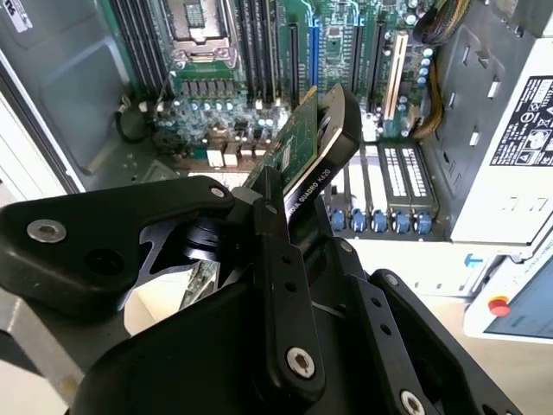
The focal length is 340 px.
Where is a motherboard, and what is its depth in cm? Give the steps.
Position in the image: (221, 69)
Edge pixels: (130, 86), (425, 86)
Size in pixels = 425 - 130 = 295 px
Real size ≈ 32.2 cm
Depth = focal length * real size / size in pixels = 340 * 32.2 / 295 = 37.1 cm
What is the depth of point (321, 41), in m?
0.333
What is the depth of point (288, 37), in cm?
33.4
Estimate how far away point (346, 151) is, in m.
0.122
